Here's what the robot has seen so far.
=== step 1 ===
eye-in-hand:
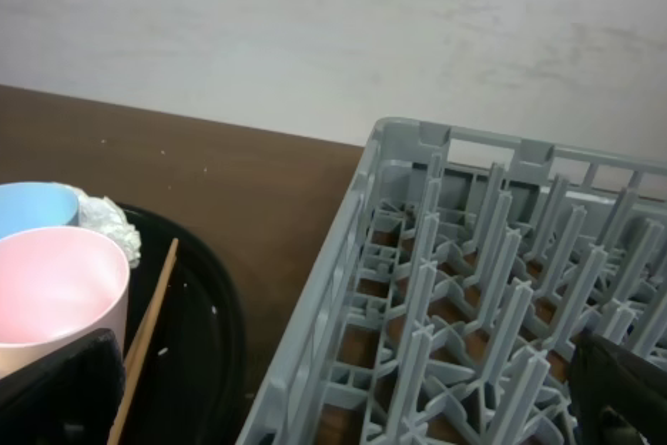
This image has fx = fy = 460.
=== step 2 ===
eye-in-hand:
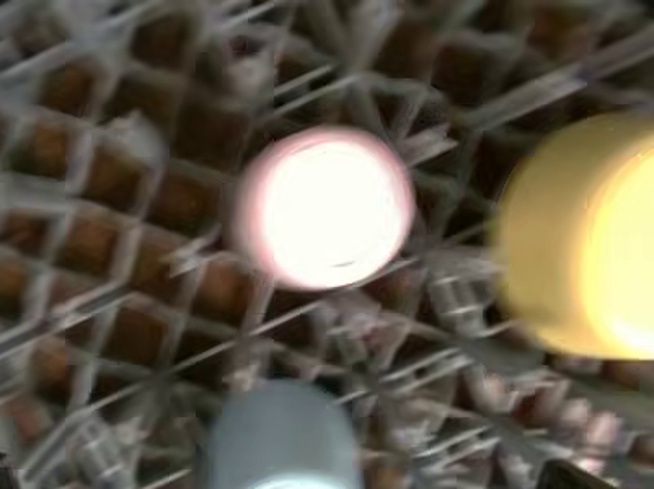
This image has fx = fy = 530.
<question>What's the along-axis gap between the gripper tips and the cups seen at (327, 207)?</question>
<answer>Roughly 11.4 cm</answer>
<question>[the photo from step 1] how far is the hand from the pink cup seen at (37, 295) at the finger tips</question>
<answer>Roughly 23.6 cm</answer>
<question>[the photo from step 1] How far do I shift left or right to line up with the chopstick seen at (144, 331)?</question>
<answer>12.7 cm left</answer>
